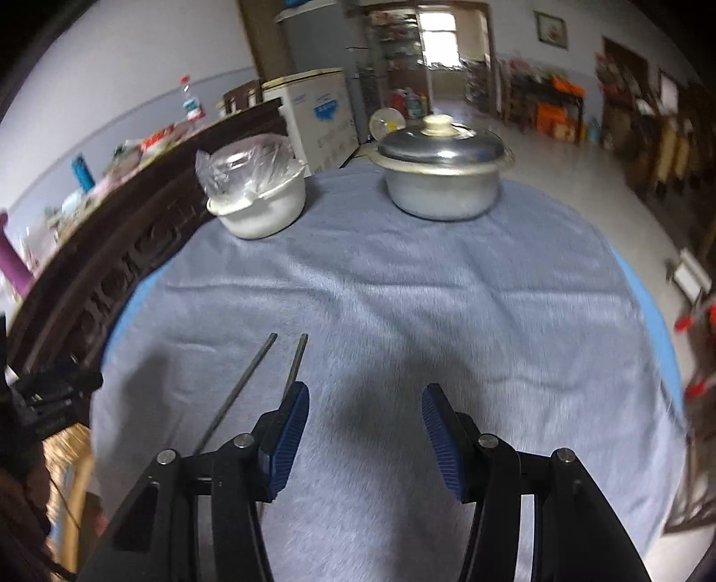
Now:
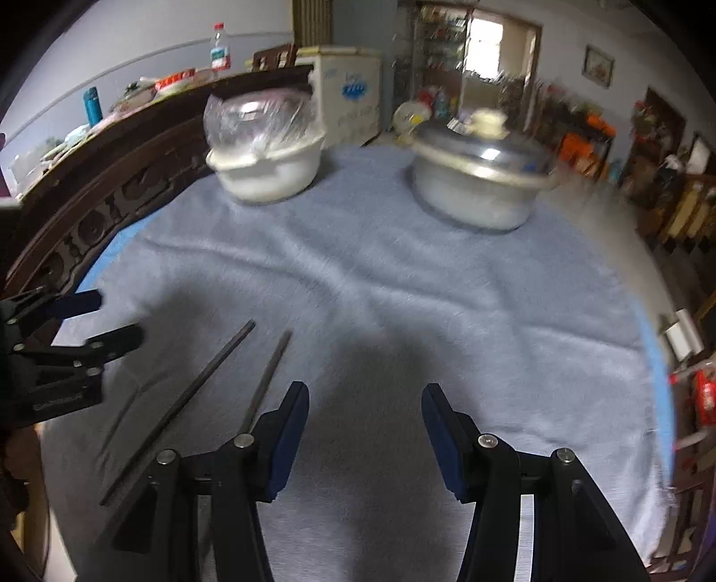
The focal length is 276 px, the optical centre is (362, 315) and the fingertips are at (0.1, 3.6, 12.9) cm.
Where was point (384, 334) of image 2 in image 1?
[382, 322]
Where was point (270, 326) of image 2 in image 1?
[290, 333]
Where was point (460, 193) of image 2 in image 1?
[428, 192]
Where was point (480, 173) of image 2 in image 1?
[441, 172]
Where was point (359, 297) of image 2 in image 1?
[357, 297]
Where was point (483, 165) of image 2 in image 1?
[441, 164]
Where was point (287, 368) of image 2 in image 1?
[308, 362]
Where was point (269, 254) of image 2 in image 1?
[278, 278]
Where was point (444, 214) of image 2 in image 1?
[419, 213]
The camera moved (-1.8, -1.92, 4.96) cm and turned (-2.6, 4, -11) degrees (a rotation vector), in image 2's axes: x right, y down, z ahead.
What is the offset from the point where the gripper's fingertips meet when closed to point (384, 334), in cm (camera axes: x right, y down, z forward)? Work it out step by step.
Match in image 1: (382, 322)
Lens distortion: small
With the camera's turn undone = (382, 322) rotated by (2.6, -4, 11) degrees = (362, 311)
Disparity in y = 311 − 334 = -23 px
Pixels from centre = 311 − 315 = -4 px
Depth = (focal length × move down − pixels from centre × move ahead) / disparity = (276 × (-1.92) − (-4) × 4.96) / (-23) = (-529.92 − (-19.84)) / (-23) = -510.08 / (-23) = 22.2 cm
Right of the camera = (x − centre x) × depth / focal length = (384 − 362) × 22.2 / 276 = 1.8 cm
Down from the camera = (y − centre y) × depth / focal length = (334 − 315) × 22.2 / 276 = 1.5 cm
From the fingertips = (right, down, depth) − fingertips = (1.8, 1.5, 22.2) − (0.1, 3.6, 12.9) = (1.7, -2.1, 9.3) cm
If I closed now, would that point be between the fingertips? no
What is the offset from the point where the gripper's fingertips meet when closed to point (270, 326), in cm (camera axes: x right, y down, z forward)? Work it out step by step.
Match in image 1: (290, 333)
Lens distortion: small
With the camera's turn undone = (290, 333) rotated by (2.6, -4, 11) degrees = (268, 305)
Disparity in y = 305 − 326 = -21 px
Pixels from centre = 305 − 315 = -10 px
Depth = (focal length × move down − pixels from centre × move ahead) / disparity = (276 × (-1.92) − (-10) × 4.96) / (-21) = (-529.92 − (-49.6)) / (-21) = -480.32 / (-21) = 22.9 cm
Right of the camera ≈ -7.9 cm
Down from the camera ≈ 0.9 cm
From the fingertips = (right, down, depth) − fingertips = (-7.9, 0.9, 22.9) − (0.1, 3.6, 12.9) = (-8.0, -2.7, 10.0) cm
If I closed now, would that point be between the fingertips? no
